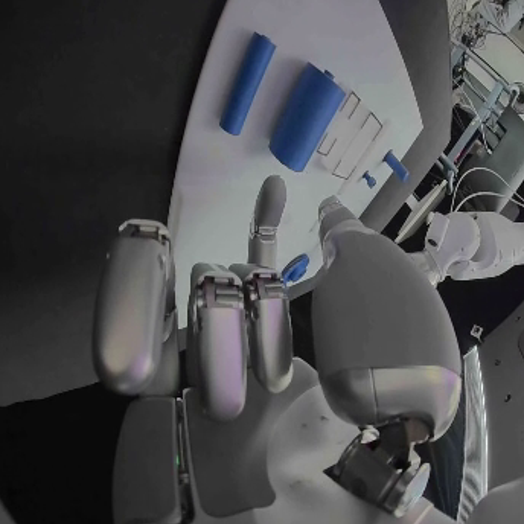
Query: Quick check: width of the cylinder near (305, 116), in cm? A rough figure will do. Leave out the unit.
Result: 3
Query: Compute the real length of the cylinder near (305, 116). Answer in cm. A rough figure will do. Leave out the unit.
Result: 6
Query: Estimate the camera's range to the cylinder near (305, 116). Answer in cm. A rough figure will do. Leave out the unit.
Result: 13
